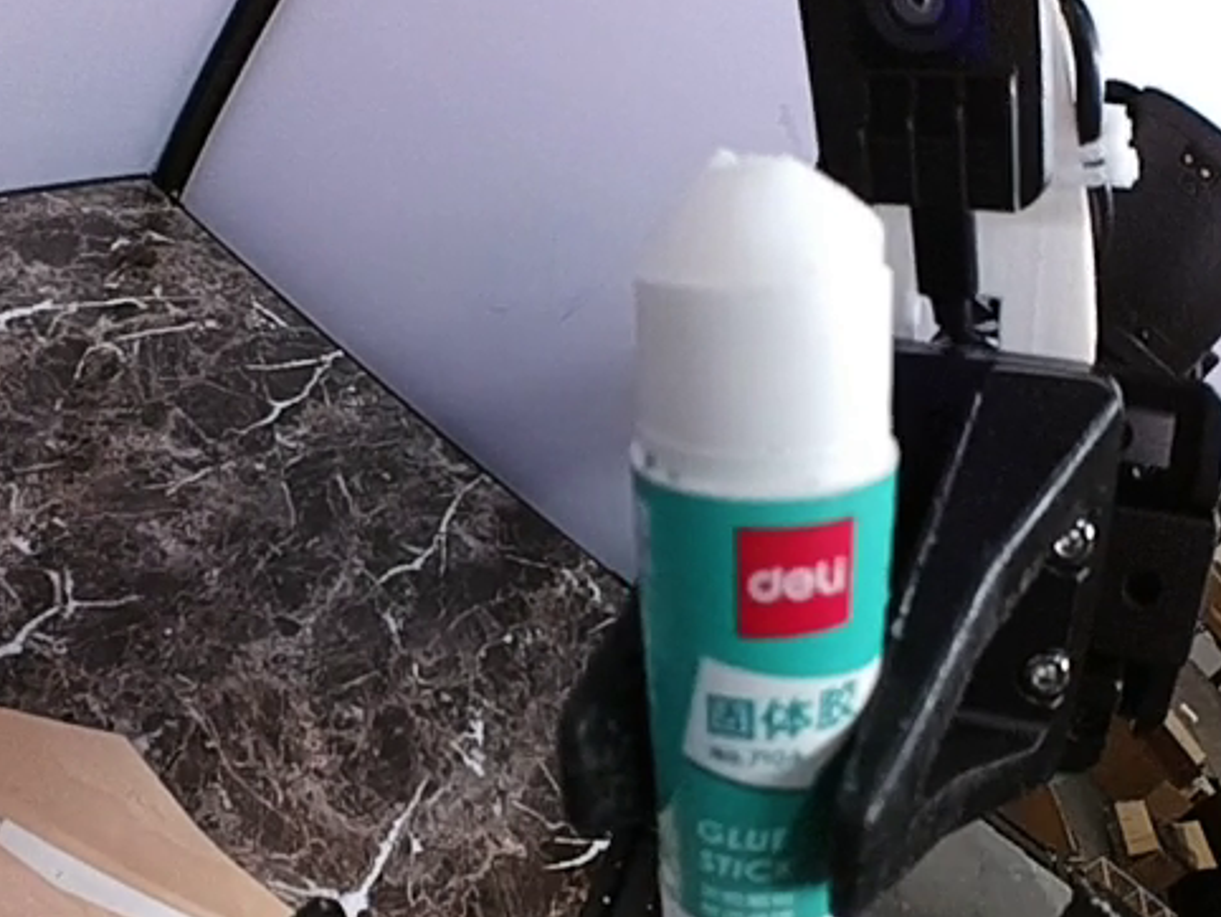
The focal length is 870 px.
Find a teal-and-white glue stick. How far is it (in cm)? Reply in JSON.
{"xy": [766, 449], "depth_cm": 7.5}
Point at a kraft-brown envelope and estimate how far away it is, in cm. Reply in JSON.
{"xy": [72, 784], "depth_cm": 29.9}
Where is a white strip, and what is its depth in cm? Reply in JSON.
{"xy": [62, 867], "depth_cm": 28.1}
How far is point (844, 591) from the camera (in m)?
0.082
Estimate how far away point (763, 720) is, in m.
0.083
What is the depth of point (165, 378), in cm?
55.3
